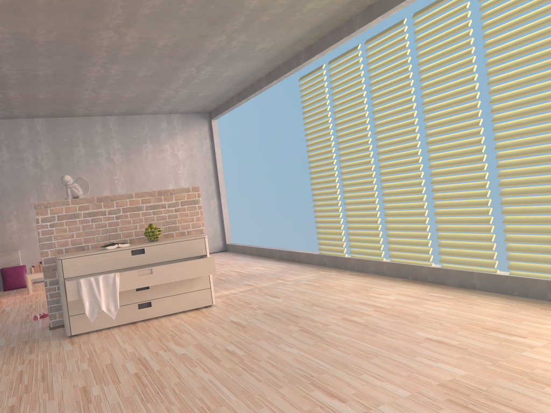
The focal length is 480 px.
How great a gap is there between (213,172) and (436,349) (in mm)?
6412

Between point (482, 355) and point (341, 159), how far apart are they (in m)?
3.00

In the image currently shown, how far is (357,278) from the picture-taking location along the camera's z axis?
4.59 meters

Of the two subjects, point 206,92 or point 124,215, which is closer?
point 124,215

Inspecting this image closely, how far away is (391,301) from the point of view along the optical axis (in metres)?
3.54

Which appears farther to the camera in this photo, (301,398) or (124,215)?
(124,215)

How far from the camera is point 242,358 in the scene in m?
2.66

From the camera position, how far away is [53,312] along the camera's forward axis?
3.95 m

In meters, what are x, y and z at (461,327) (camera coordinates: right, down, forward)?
(1.07, 0.70, 2.76)

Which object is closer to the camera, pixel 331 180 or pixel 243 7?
pixel 243 7

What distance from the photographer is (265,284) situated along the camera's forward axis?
485 centimetres

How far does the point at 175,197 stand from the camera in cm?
442

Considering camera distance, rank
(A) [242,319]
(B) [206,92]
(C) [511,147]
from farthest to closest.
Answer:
1. (B) [206,92]
2. (A) [242,319]
3. (C) [511,147]

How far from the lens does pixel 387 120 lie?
14.1 ft

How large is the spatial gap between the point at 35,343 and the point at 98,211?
3.83 feet

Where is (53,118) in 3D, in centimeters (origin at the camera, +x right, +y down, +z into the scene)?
(-341, -136, 733)

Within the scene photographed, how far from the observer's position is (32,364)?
303 cm

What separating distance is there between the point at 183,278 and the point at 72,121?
4.81 meters

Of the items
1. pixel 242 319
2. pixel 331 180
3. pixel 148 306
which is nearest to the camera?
pixel 242 319

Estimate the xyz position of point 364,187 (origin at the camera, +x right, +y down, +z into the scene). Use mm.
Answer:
(882, -184, 4724)

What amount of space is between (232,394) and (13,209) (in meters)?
6.15

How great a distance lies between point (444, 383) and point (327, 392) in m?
0.50

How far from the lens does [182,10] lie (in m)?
3.89
